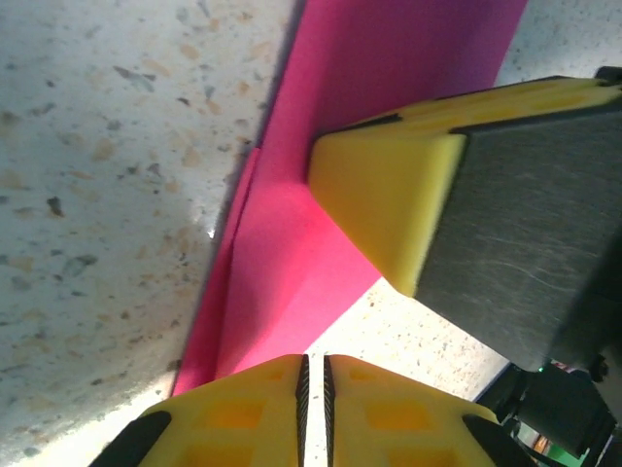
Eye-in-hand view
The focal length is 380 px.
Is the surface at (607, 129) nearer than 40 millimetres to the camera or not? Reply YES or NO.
NO

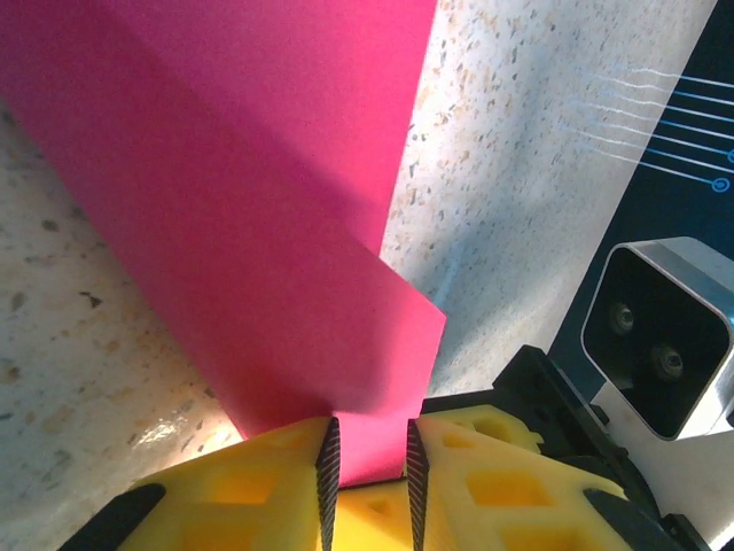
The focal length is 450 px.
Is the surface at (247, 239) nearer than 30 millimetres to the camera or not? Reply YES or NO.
NO

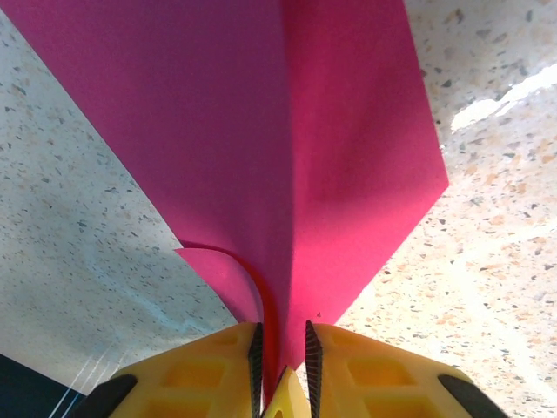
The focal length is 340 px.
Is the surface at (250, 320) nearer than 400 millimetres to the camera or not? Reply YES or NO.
YES

